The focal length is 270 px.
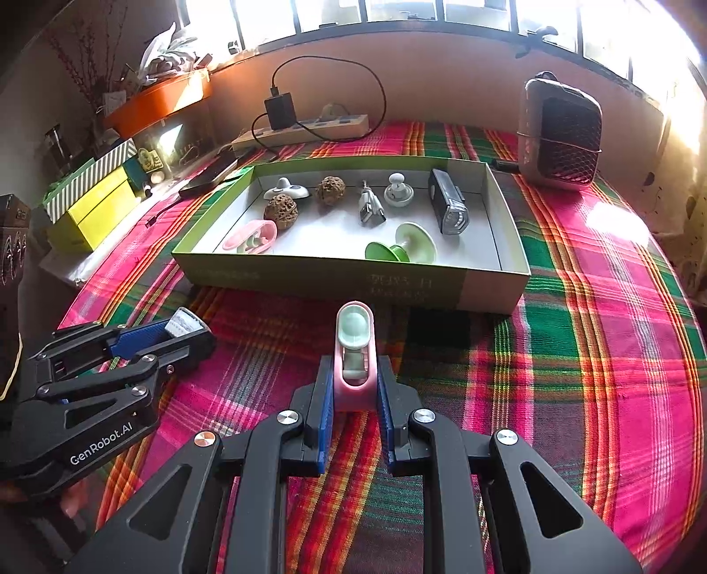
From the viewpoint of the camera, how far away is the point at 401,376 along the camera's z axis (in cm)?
13.4

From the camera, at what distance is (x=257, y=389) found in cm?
13.8

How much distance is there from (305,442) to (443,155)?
0.362 metres

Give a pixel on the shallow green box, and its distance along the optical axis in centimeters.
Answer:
(332, 277), 15.4 centimeters

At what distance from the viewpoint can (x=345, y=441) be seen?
11.6 cm

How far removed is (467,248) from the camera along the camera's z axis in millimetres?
186

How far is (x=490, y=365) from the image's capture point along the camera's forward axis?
0.129m

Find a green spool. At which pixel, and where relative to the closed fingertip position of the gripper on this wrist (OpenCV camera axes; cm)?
(403, 249), offset (2.9, -6.4, 2.6)

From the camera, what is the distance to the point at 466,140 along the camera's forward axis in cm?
35.7

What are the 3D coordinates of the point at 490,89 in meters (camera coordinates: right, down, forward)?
(0.253, -0.379, 0.340)

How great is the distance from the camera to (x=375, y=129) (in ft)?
1.341

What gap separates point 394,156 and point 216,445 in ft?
0.822

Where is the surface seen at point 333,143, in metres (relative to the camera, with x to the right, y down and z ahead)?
(-0.028, -0.242, 0.381)

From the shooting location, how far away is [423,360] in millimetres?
138

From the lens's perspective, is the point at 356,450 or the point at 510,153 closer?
the point at 356,450

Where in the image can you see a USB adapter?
(368, 207)

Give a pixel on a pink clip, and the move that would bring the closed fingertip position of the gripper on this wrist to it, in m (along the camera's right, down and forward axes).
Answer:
(353, 336), offset (0.000, -0.019, -0.013)

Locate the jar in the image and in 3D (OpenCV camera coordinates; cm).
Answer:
(181, 321), at (-10.1, 1.5, 13.9)

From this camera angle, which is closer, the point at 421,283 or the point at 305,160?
the point at 421,283

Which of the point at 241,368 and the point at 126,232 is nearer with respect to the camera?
the point at 241,368

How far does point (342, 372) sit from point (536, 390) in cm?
10.5

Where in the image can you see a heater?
[561,136]

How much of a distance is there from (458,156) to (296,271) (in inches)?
11.28
